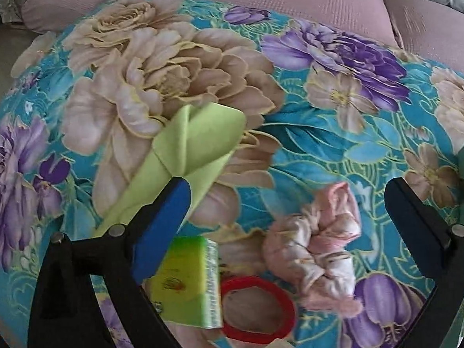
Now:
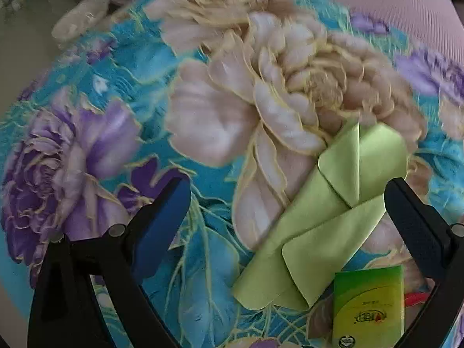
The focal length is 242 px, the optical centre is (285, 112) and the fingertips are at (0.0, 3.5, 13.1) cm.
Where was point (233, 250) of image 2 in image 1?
[91, 217]
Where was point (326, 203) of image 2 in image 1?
[157, 177]
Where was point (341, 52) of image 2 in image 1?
[203, 47]
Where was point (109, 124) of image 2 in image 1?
[32, 135]
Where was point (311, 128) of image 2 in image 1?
[155, 116]
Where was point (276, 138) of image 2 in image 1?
[126, 127]
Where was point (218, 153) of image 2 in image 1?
[90, 145]
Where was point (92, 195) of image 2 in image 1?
[19, 186]
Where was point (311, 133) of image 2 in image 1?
[154, 120]
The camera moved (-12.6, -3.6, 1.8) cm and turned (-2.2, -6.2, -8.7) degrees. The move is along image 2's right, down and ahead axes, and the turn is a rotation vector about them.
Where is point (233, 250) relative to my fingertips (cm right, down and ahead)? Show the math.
In image 1: (91, 217)
Lens distortion: too large to triangulate
Estimated depth ≈ 14.6 cm
Right of the camera ≈ -3.6 cm
Down from the camera ≈ 9.7 cm
Offset = (right, down, depth) - fingertips = (-3.6, 9.7, 14.6) - (0.0, 3.5, 13.1) = (-3.6, 6.2, 1.5) cm
Is that point where the fingertips would close? no
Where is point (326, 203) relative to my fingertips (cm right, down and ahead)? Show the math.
In image 1: (157, 177)
Lens distortion: too large to triangulate
Estimated depth ≈ 17.4 cm
Right of the camera ≈ 3.1 cm
Down from the camera ≈ 7.0 cm
Offset = (right, down, depth) - fingertips = (3.1, 7.0, 17.4) - (0.0, 3.5, 13.1) = (3.1, 3.5, 4.3) cm
Is that point where the fingertips would close? no
